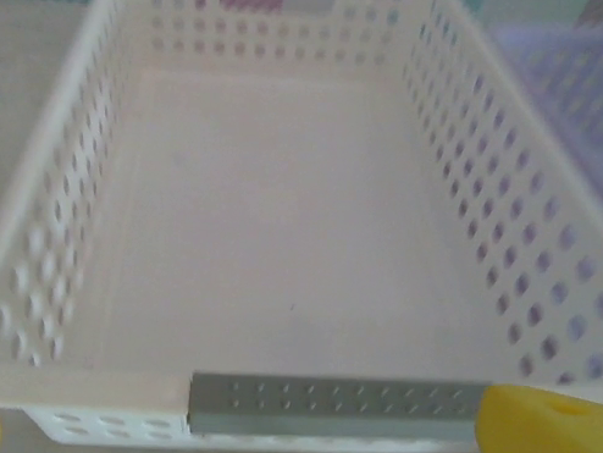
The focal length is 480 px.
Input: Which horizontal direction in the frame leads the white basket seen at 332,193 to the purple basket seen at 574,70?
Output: right
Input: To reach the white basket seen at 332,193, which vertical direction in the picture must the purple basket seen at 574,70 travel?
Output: down
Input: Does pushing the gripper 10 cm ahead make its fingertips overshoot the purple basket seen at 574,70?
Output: No.
